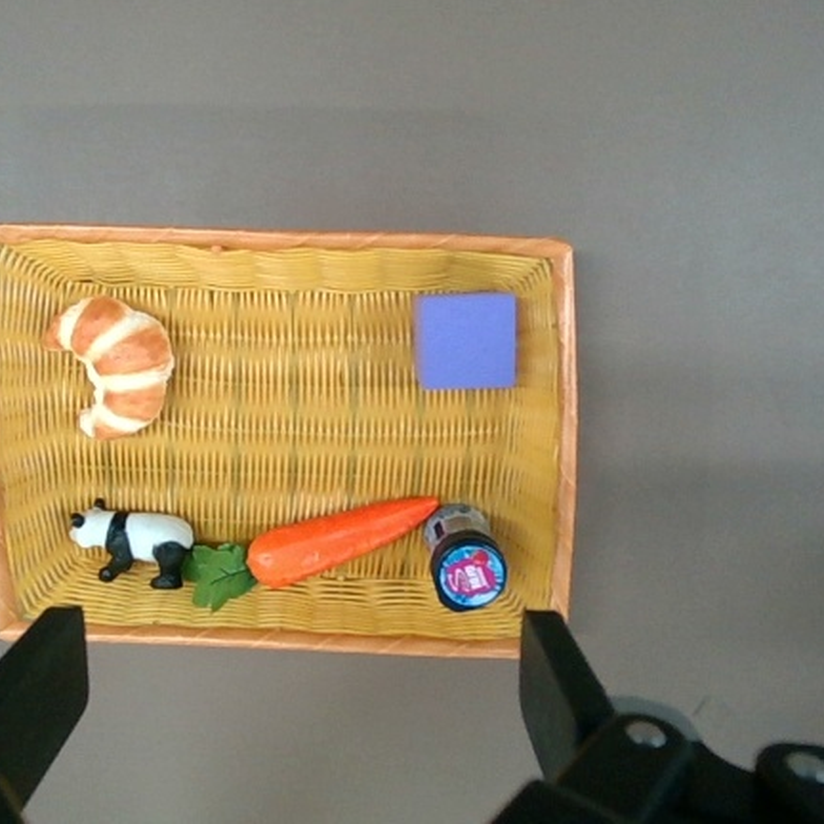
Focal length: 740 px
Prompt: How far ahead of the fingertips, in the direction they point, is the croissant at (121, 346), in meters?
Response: 0.337 m.

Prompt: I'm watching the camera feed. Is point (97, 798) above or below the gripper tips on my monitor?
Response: Below.

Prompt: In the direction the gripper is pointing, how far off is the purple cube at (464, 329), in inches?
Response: 12.6 in.

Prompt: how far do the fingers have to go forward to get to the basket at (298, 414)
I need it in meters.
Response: 0.385 m.

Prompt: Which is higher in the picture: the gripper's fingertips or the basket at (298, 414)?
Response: The basket at (298, 414).

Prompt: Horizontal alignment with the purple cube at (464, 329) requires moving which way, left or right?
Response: Right.

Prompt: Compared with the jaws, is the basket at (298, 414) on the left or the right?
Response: Left.

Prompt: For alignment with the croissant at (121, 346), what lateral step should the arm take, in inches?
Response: Left: 5.6 in.

